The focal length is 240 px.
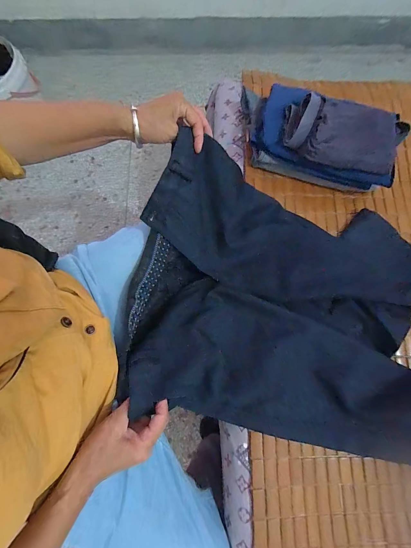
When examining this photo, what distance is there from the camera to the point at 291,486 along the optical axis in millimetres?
394

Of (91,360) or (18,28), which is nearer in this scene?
(91,360)

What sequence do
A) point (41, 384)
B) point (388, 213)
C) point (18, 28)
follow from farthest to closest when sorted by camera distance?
point (18, 28) > point (388, 213) > point (41, 384)

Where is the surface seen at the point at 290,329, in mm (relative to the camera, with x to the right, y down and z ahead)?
(156, 101, 438)

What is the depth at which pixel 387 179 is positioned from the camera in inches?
17.44

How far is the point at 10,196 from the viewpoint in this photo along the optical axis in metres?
1.026

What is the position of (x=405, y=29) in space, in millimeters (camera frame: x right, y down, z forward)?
(970, -1189, 1161)

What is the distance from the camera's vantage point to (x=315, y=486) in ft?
1.310

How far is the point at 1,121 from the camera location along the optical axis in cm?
29.9

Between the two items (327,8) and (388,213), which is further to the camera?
(327,8)

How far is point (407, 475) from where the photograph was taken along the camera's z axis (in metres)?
0.423

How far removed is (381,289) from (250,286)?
0.229 metres

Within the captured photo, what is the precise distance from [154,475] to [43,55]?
5.947 feet

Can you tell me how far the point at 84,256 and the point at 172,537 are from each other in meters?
0.453

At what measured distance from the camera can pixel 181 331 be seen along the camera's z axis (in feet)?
1.338

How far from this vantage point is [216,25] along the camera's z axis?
114.7 centimetres

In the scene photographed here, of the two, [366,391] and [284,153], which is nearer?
[366,391]

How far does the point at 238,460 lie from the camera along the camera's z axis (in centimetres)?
40.9

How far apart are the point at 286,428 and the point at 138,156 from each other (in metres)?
1.117

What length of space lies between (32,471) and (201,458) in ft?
1.751

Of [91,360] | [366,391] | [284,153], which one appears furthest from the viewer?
[284,153]

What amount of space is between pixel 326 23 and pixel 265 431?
5.699ft

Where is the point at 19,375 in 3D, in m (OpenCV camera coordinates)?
(-0.163, 0.089, 0.210)
